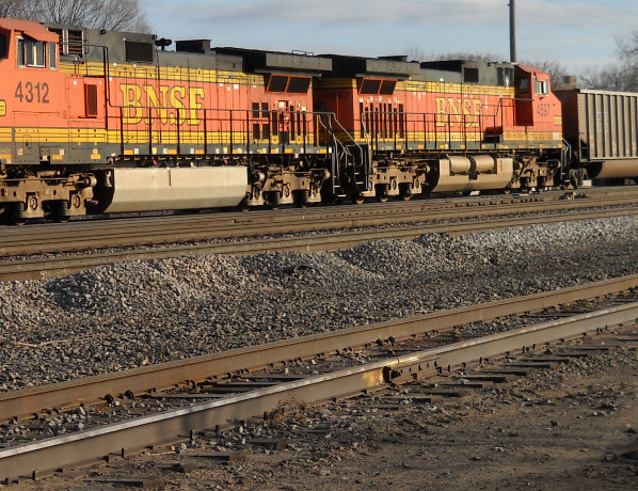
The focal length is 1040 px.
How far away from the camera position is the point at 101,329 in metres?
10.1

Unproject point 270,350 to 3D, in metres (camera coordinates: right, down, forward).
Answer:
(-0.37, 0.81, 8.09)

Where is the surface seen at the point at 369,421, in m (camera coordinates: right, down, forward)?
(0.32, 1.11, 6.62)

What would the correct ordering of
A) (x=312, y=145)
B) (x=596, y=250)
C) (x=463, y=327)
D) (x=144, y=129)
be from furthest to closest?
(x=312, y=145)
(x=144, y=129)
(x=596, y=250)
(x=463, y=327)

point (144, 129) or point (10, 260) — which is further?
point (144, 129)

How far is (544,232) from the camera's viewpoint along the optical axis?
60.4 ft

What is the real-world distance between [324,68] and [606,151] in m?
13.8

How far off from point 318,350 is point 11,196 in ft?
38.2

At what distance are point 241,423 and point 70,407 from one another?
3.71 feet

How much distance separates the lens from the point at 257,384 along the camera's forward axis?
289 inches

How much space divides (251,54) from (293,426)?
17890 millimetres

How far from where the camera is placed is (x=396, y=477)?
5501 millimetres

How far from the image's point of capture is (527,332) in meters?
8.83

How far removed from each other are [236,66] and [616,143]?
57.3 ft

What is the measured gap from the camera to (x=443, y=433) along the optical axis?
20.9ft

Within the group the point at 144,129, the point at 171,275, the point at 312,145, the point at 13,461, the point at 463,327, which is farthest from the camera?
the point at 312,145

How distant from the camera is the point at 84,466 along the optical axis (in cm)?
561

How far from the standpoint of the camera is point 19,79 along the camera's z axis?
1833cm

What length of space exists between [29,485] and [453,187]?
78.9 ft

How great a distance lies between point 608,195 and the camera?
28.3 m

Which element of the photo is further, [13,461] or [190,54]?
[190,54]

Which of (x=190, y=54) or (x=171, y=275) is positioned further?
(x=190, y=54)

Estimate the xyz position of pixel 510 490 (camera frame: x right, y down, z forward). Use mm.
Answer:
(960, 1225, 5236)
